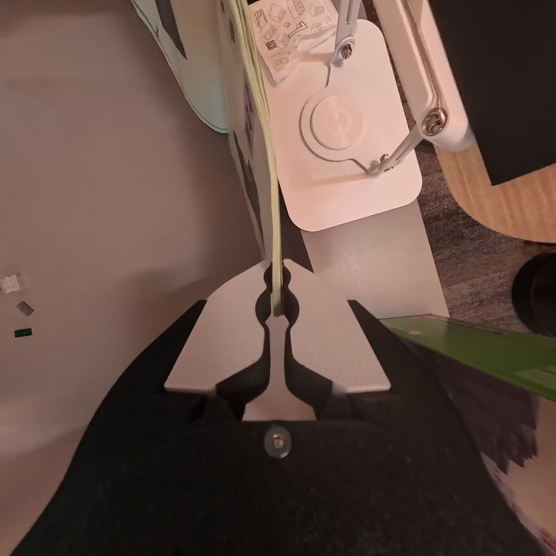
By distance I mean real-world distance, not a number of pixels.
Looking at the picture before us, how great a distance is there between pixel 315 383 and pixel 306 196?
0.811 ft

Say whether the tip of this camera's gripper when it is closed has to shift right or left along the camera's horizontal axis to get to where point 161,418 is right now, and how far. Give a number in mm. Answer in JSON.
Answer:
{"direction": "left", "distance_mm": 29}

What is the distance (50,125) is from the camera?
0.883 ft

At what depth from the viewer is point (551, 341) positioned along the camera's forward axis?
0.168m

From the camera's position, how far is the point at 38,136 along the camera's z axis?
269mm

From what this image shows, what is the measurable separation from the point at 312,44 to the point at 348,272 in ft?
0.881

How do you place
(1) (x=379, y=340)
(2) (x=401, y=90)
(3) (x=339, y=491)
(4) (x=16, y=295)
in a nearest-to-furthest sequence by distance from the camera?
(3) (x=339, y=491), (1) (x=379, y=340), (4) (x=16, y=295), (2) (x=401, y=90)

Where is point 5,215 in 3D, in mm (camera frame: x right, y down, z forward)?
(-314, -72, 269)

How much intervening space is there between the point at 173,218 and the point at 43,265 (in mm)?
158

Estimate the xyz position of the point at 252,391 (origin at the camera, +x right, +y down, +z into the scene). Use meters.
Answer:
(-0.008, 0.035, 0.072)

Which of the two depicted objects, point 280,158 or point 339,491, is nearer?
point 339,491

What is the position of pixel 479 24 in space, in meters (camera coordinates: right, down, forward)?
(0.083, -0.105, 0.097)

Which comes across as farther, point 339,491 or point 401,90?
point 401,90

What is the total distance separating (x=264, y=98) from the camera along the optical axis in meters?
0.104

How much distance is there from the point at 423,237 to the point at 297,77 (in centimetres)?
24.4

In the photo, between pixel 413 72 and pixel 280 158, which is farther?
pixel 280 158

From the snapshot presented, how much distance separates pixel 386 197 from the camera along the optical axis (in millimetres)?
282

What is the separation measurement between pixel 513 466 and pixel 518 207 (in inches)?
5.32

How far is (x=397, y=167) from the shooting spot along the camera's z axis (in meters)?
0.281

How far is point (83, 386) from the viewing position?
10.83 inches

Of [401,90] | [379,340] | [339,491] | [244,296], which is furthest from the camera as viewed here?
[401,90]

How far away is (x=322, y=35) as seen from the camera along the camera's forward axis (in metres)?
0.270

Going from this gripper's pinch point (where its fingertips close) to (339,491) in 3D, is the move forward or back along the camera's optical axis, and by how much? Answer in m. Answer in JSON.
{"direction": "back", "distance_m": 0.101}

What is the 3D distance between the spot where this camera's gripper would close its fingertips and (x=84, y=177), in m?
0.281

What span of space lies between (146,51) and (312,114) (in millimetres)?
207

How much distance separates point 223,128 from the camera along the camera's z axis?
268mm

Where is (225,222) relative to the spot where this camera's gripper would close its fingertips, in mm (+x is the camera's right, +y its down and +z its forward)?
(-63, -58, 134)
